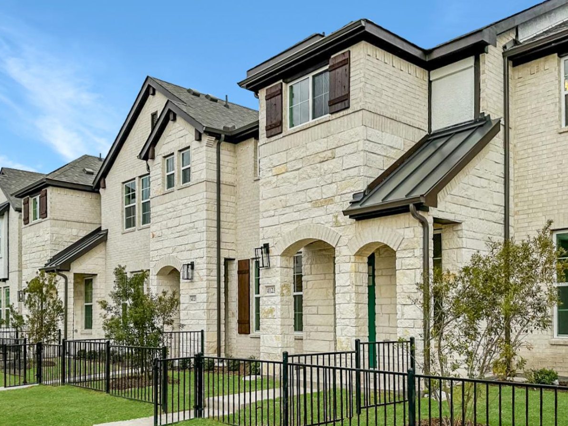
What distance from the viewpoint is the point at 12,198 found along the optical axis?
27817 millimetres

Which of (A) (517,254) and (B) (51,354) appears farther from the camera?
(B) (51,354)

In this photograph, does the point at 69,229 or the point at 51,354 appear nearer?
the point at 51,354

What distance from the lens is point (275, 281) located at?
14576mm

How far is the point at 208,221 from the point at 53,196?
939 cm

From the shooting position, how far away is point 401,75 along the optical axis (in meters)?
14.0

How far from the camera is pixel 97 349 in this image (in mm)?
19188

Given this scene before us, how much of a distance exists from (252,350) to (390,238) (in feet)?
22.5

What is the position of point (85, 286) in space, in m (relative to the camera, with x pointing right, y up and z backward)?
(-7.54, -2.78, -23.93)

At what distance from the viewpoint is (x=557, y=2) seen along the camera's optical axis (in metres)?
14.6

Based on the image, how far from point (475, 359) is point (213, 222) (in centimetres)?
996

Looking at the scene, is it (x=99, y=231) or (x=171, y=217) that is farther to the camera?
(x=99, y=231)

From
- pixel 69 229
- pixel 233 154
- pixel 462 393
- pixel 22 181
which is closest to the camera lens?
pixel 462 393

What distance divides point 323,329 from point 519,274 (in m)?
7.29

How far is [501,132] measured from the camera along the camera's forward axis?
44.1 ft

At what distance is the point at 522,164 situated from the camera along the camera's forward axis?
44.5 ft

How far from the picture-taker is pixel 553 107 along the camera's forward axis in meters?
13.2

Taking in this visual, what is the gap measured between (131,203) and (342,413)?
1443 cm

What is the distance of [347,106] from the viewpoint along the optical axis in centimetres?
1332

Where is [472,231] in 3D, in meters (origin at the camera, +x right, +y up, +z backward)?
(3.58, -0.35, -12.42)

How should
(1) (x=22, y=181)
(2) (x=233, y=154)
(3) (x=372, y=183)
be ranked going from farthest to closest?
(1) (x=22, y=181), (2) (x=233, y=154), (3) (x=372, y=183)

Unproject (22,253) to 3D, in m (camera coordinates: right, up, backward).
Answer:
(-11.29, -1.77, -26.99)

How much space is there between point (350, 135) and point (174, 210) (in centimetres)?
753
